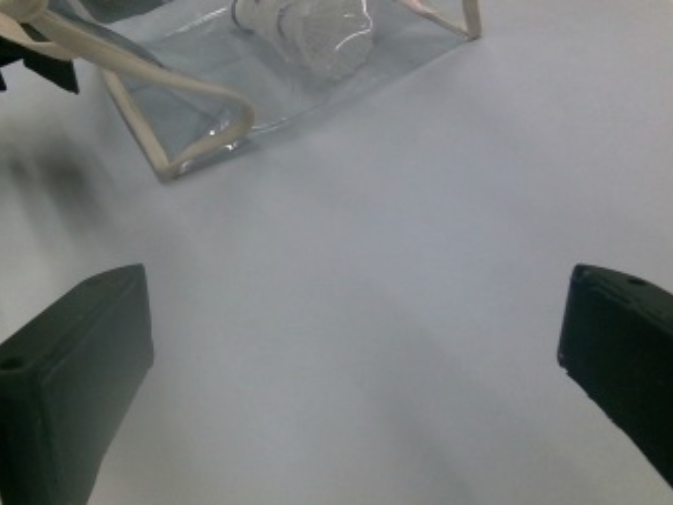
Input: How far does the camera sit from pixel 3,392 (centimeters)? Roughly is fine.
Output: 6
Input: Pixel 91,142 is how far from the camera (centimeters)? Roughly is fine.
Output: 32
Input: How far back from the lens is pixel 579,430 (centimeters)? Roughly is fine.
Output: 16
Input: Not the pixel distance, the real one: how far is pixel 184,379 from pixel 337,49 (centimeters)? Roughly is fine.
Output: 24
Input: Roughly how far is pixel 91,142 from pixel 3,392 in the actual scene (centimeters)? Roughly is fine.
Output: 32
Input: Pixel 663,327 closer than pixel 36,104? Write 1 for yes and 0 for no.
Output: 1
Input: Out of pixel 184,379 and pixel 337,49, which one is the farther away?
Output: pixel 337,49
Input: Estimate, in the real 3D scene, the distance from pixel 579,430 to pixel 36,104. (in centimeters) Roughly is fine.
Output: 44
